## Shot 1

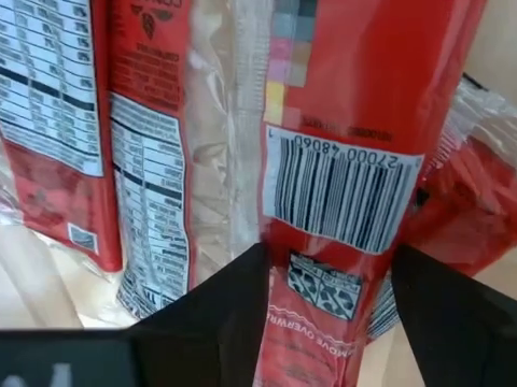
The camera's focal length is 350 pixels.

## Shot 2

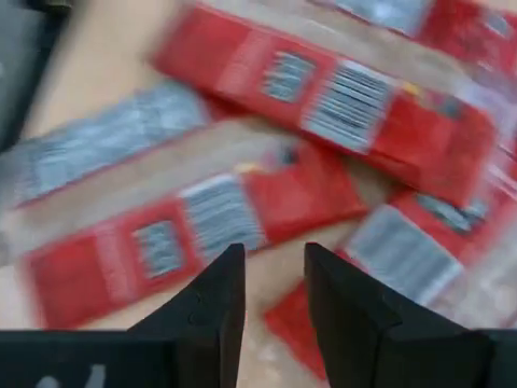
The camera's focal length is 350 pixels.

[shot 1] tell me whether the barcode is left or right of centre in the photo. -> right
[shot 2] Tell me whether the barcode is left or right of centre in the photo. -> right
